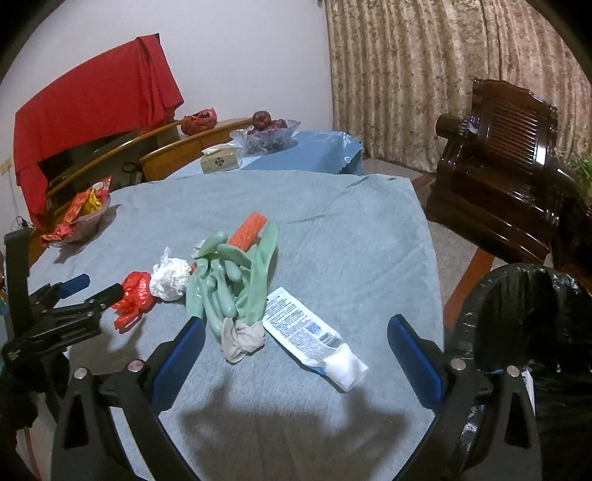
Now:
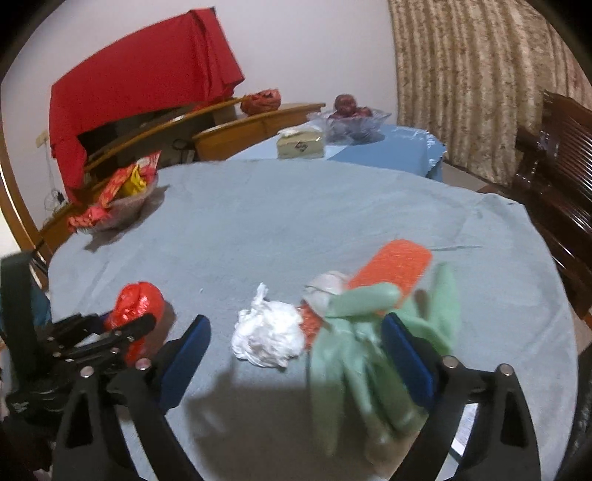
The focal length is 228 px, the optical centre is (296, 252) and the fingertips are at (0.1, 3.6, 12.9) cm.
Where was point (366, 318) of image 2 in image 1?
[214, 255]
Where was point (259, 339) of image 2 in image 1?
[166, 279]
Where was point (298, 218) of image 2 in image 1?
[208, 215]
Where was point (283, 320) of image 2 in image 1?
[180, 269]
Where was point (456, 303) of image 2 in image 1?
[273, 243]
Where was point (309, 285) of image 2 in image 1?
[194, 248]
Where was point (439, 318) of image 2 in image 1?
[260, 252]
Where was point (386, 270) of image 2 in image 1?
[241, 231]
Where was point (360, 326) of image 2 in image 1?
[213, 261]
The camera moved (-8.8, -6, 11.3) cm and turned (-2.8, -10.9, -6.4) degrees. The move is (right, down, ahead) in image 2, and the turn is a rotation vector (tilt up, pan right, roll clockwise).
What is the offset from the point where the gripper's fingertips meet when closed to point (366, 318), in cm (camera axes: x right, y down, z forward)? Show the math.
Same point in image 1: (214, 255)
Lens distortion: too large to triangulate
Depth: about 14.3 cm
Right of the camera: about 4.7 cm
Down from the camera: about 4.4 cm
From the fingertips = (right, down, depth) - fingertips = (4.7, 4.4, 14.3) - (0.1, 3.6, 12.9) = (4.6, 0.8, 1.4) cm
Between the fingers? maybe
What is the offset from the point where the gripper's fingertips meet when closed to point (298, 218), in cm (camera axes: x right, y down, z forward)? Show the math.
Same point in image 1: (208, 215)
Lens distortion: too large to triangulate
Depth: about 32.9 cm
Right of the camera = (x - centre x) * depth / focal length = (298 - 296) * 32.9 / 228 = 0.3 cm
Down from the camera = (y - centre y) * depth / focal length = (218 - 252) * 32.9 / 228 = -4.9 cm
From the fingertips = (right, down, depth) - fingertips = (0.3, -4.9, 32.9) - (0.1, 3.6, 12.9) = (0.2, -8.5, 20.0) cm
Between the fingers? no
